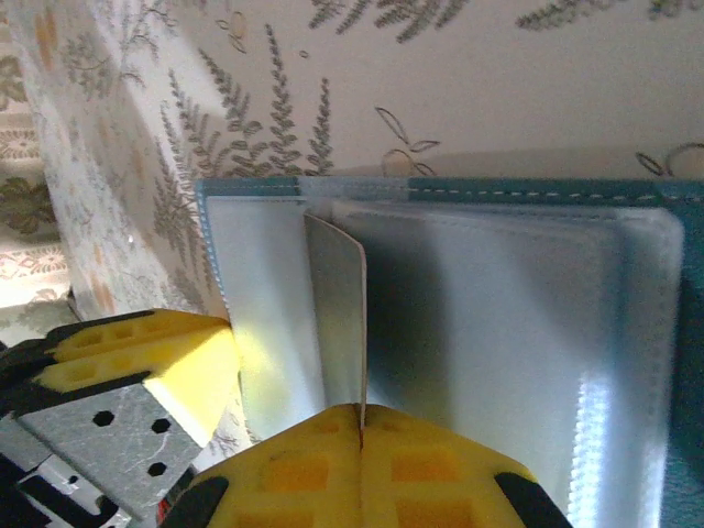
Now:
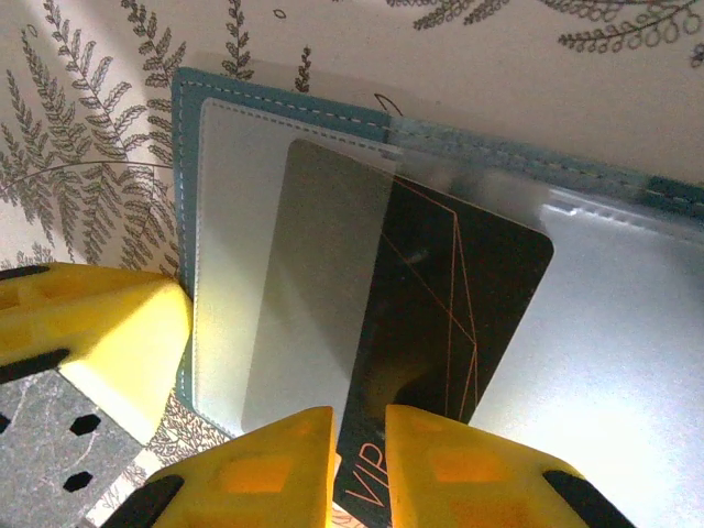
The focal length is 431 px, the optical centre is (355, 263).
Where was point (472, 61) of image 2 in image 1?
[446, 61]
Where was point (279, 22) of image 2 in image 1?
[305, 62]
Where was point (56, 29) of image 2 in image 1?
[178, 99]
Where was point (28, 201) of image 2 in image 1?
[170, 234]
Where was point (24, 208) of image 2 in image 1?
[169, 239]
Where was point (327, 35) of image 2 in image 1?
[337, 64]
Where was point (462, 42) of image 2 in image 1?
[436, 46]
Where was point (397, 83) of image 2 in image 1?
[391, 94]
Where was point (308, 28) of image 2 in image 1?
[324, 61]
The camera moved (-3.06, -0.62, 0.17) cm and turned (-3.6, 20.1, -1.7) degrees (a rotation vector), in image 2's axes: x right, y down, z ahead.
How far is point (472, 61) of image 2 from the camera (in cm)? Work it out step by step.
Match in image 1: (446, 61)
Lens distortion: small
Corrected for the turn = (446, 61) rotated by (3.6, -20.1, 1.7) degrees = (300, 31)
Parallax in x = 300 - 472 = -172 px
Pixels from centre = 300 - 355 = -55 px
Depth = (focal length * move right - pixels from centre * move ahead) / parallax = (431 * (-3.06) - (-55) * 0.17) / (-172) = (-1318.86 - (-9.35)) / (-172) = -1309.51 / (-172) = 7.6 cm
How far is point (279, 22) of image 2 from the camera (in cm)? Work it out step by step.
Match in image 1: (305, 62)
Lens distortion: small
Corrected for the turn = (305, 62) rotated by (3.6, -20.1, 1.7) degrees = (141, -1)
Parallax in x = 141 - 279 = -138 px
Pixels from centre = 141 - 355 = -214 px
Depth = (focal length * move right - pixels from centre * move ahead) / parallax = (431 * (-3.06) - (-214) * 0.17) / (-138) = (-1318.86 - (-36.38)) / (-138) = -1282.48 / (-138) = 9.3 cm
